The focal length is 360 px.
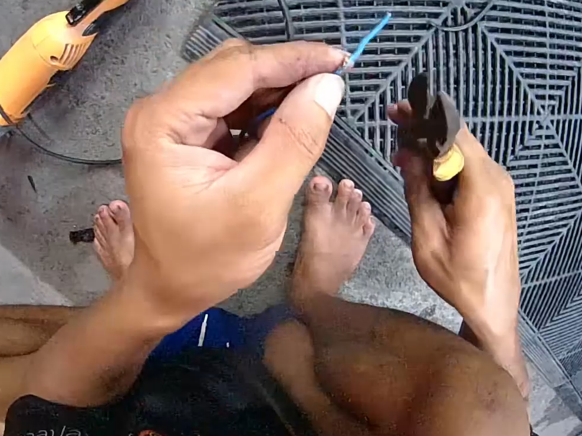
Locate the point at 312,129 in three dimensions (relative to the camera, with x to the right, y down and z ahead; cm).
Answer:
(0.7, -2.9, 11.9)

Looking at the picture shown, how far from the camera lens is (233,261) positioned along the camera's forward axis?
0.414 ft

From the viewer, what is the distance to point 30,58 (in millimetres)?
296

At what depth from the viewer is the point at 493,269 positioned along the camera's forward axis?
0.184m

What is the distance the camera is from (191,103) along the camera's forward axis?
0.109 meters

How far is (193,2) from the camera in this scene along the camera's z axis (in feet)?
1.124

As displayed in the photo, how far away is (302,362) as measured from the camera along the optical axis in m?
0.300

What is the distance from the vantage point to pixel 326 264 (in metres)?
0.446

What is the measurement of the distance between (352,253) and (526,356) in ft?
1.797

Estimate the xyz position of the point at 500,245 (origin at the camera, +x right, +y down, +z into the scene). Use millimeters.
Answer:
(117, 20, 179)

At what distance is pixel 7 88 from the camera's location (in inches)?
12.12

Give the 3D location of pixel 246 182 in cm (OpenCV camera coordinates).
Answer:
(-1.4, -1.2, 11.7)

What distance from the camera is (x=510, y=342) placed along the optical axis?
21.6 cm

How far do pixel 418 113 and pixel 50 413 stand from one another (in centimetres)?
45.5

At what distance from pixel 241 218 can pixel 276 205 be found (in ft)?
0.042

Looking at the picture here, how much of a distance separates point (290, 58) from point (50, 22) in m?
0.353
